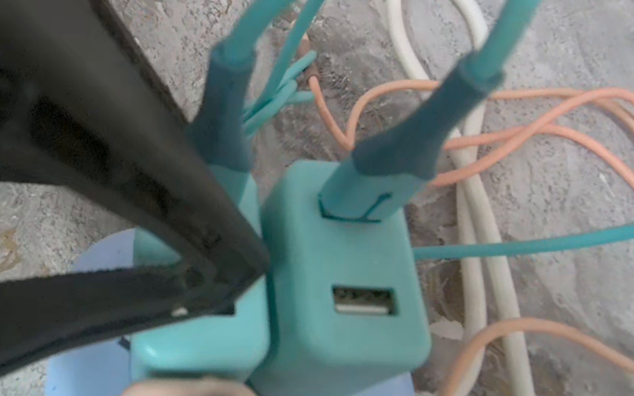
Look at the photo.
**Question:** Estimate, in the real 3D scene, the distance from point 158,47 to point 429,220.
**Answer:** 0.13 m

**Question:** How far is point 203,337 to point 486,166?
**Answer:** 0.16 m

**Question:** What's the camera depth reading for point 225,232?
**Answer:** 0.07 m

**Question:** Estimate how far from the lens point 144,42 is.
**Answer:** 0.20 m

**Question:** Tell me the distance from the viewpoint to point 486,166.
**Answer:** 0.22 m

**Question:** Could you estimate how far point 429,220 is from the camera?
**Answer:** 0.21 m

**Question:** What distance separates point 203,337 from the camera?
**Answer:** 0.09 m

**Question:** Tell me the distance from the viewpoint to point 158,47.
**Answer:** 0.21 m

